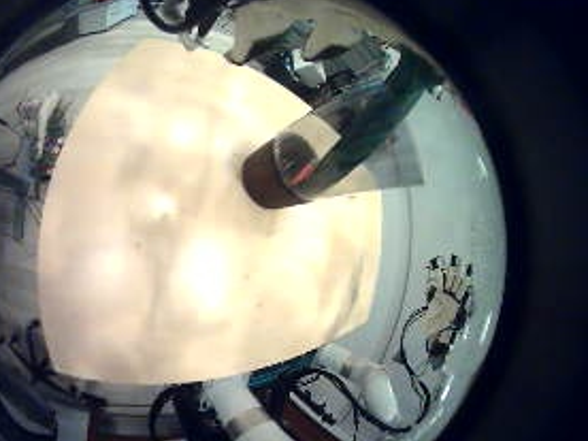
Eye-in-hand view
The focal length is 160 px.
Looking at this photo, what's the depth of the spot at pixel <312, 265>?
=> approx. 40.2 cm
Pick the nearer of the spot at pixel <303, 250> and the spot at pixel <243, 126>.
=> the spot at pixel <243, 126>
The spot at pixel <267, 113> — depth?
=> approx. 34.1 cm
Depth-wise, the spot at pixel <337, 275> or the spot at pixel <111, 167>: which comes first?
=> the spot at pixel <111, 167>
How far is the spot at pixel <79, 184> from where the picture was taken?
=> approx. 7.7 cm
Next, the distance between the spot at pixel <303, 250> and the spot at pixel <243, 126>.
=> approx. 28.9 cm
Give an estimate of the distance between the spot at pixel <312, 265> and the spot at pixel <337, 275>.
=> approx. 15.2 cm
